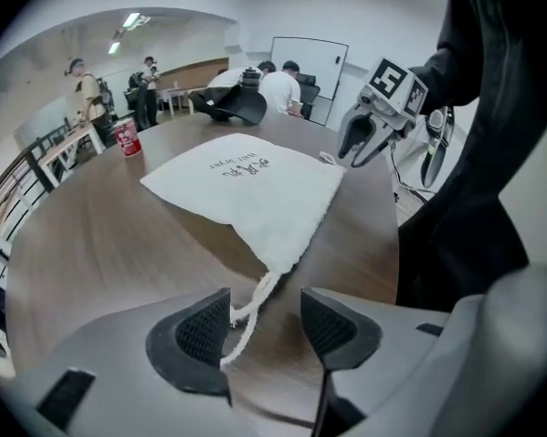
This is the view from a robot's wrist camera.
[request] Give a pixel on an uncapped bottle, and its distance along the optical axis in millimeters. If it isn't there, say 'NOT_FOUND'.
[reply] NOT_FOUND
[request] Give a pixel on a drawstring, and its distance along the optical axis in millimeters. If it isn't there, say 'NOT_FOUND'.
[reply] column 253, row 304, 111 mm
